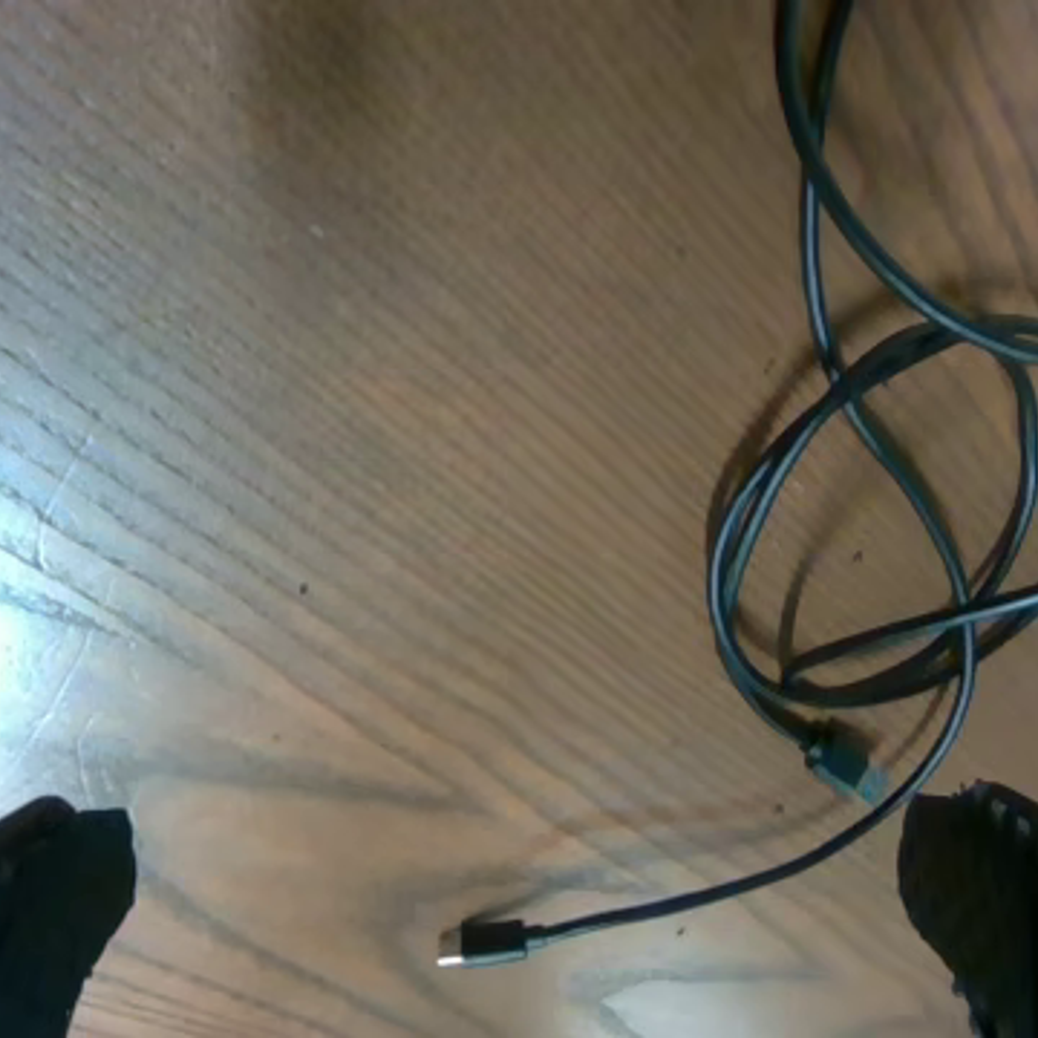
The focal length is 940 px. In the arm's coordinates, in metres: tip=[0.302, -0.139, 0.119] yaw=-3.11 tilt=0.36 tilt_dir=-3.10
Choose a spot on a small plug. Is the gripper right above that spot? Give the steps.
Small plug: pixel (485, 941)
Going straight down, the gripper lands at: (302, 426)
Offset right in the picture ≈ 0.040 m
Offset up in the picture ≈ -0.170 m
Picture right, in the arm's axes = (cos(yaw), sin(yaw)) = (cos(-3.11), sin(-3.11)) = (-1.000, -0.032)
Picture up, in the arm's axes = (-sin(yaw), cos(yaw)) = (0.032, -1.000)
Move = offset right × picture right + offset up × picture up = 0.040 × (-1.000, -0.032) + (-0.170) × (0.032, -1.000) = (-0.045, 0.169) m
Goal = tip + move = (0.302, -0.139) + (-0.045, 0.169) = (0.257, 0.030) m
Distance to move = √((-0.045)² + 0.169²) = 0.175 m
Lined up (within 0.02 m)? 0.175 ≥ 0.02, so no
